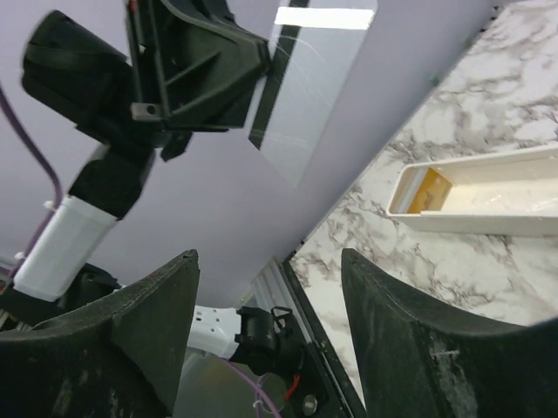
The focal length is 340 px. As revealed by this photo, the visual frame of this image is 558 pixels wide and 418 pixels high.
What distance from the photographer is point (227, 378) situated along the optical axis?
0.739 m

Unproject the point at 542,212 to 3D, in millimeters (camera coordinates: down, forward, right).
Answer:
(2, 366, 283)

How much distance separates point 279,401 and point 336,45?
0.605 meters

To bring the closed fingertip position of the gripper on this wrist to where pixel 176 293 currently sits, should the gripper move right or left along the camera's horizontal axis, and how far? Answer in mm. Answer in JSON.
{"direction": "left", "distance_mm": 30}

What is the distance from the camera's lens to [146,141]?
0.309 m

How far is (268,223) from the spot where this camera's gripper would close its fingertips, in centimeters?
66.5

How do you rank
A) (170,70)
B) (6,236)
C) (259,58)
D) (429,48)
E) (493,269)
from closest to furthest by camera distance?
1. (259,58)
2. (170,70)
3. (493,269)
4. (6,236)
5. (429,48)

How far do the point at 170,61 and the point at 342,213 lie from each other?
1.868ft

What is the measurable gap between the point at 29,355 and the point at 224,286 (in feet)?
2.739

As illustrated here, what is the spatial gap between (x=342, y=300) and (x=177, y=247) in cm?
39.4

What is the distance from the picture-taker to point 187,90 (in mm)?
215

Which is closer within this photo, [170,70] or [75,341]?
[75,341]

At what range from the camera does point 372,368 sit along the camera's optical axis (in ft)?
0.318

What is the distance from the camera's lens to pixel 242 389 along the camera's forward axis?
0.682 m

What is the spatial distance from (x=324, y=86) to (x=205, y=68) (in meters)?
0.088

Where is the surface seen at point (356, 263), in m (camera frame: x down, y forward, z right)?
(0.018, 0.120, 0.026)

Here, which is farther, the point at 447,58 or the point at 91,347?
the point at 447,58

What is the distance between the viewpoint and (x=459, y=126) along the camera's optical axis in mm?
606

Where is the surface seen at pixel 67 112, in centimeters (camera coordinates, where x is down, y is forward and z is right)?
(-7.8, 26.6, -16.9)

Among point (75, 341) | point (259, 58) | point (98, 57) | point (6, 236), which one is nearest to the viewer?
point (75, 341)

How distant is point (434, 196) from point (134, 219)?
0.587 m

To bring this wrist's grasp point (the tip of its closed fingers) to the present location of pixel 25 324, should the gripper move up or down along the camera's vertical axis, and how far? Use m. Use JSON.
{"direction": "down", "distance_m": 0.101}

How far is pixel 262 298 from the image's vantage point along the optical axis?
0.803m

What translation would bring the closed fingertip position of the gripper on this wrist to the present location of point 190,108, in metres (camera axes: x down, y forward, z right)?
(-0.080, 0.052, -0.048)

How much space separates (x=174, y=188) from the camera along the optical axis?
0.721 m

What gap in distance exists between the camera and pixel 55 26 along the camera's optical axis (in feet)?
0.817

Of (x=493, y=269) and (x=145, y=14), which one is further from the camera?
(x=493, y=269)
